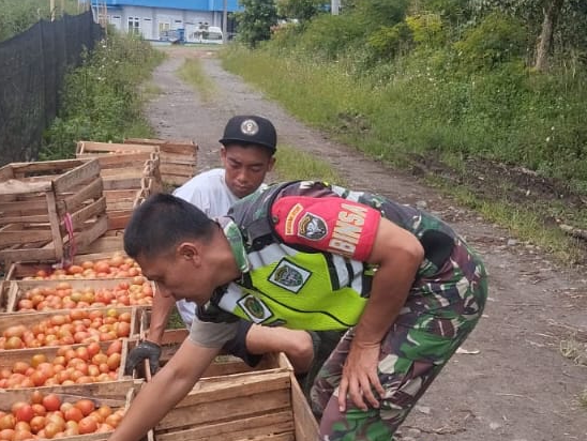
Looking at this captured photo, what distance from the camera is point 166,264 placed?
2865 millimetres

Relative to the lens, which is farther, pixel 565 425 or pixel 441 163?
pixel 441 163

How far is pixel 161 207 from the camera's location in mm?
2919

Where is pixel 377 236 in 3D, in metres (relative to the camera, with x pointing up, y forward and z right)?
(-0.05, 2.95, 0.28)

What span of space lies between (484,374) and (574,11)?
13283 mm

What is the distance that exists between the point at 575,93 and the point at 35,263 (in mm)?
10638

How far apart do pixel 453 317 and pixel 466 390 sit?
275cm

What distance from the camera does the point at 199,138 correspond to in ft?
55.3

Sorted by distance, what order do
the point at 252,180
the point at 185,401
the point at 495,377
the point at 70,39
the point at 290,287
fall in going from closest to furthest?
1. the point at 290,287
2. the point at 185,401
3. the point at 252,180
4. the point at 495,377
5. the point at 70,39

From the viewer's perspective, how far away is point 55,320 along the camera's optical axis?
18.8 feet

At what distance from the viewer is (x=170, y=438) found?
4.13 meters

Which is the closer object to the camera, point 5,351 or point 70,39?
point 5,351

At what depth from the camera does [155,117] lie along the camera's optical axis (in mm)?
19757

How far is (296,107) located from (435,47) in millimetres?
3922

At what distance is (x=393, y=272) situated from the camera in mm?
2994

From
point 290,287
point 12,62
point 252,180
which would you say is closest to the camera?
point 290,287

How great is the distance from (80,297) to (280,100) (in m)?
18.1

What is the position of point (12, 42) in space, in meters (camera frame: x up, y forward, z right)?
(2.18, 11.62, -3.44)

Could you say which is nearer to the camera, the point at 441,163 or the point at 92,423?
the point at 92,423

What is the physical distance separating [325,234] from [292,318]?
1.27ft

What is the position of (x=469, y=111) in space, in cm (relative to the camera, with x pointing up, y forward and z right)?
(198, 1625, 323)

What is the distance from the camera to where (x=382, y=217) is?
2998 millimetres

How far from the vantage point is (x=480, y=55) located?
19.0 metres
